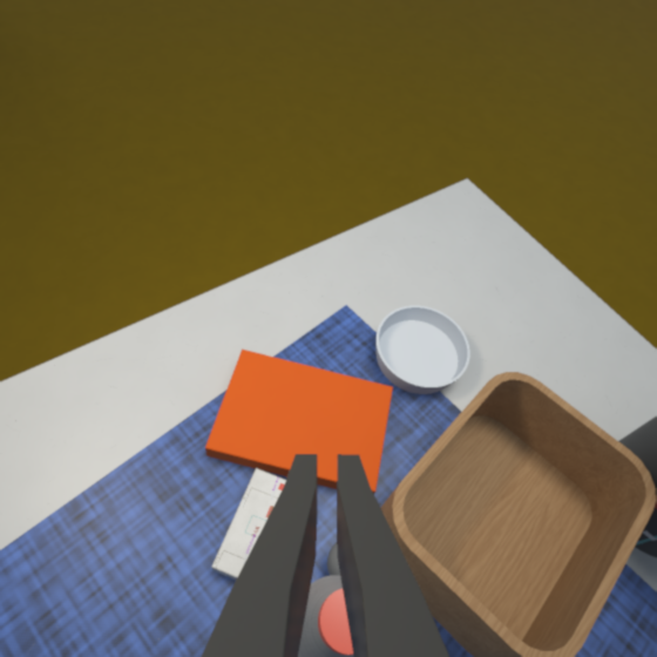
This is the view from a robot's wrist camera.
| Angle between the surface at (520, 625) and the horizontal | 1 deg |
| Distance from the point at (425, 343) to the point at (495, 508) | 17.7 cm |
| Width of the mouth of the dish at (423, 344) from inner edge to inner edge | 9.3 cm |
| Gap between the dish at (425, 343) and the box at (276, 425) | 1.1 cm |
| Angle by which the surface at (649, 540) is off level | 88 deg |
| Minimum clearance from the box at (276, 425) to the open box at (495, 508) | 1.1 cm |
